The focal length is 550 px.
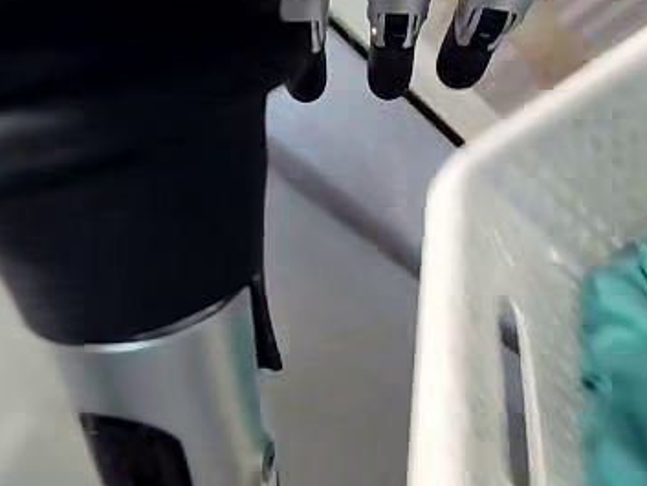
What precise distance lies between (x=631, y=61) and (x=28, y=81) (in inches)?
9.75

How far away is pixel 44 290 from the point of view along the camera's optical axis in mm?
60

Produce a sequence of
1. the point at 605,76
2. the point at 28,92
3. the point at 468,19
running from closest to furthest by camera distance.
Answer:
the point at 28,92 → the point at 468,19 → the point at 605,76

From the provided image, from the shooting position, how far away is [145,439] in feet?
0.232

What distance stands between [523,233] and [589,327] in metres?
0.053

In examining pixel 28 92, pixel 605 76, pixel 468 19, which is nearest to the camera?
pixel 28 92

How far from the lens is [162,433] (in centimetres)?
7.0

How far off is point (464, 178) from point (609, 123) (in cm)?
6.7

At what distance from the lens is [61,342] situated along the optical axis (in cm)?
6.5

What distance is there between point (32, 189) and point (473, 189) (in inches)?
9.69

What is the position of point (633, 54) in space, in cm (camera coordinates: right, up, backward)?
(12.8, 7.9, -23.2)

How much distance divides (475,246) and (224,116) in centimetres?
22.6

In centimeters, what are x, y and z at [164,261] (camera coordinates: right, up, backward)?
(-1.8, -0.2, -6.0)

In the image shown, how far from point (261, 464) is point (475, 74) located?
5.25 inches

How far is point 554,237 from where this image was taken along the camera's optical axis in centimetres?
28.8

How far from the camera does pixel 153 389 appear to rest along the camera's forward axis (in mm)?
67

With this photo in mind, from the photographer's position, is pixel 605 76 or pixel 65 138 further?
pixel 605 76

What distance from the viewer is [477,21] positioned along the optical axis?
14.2 cm

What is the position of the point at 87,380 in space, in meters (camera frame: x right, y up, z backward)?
(-0.029, -0.017, -0.067)

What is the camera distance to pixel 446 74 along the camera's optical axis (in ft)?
0.564

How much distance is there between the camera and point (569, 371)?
0.256m

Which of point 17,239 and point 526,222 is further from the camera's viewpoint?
point 526,222
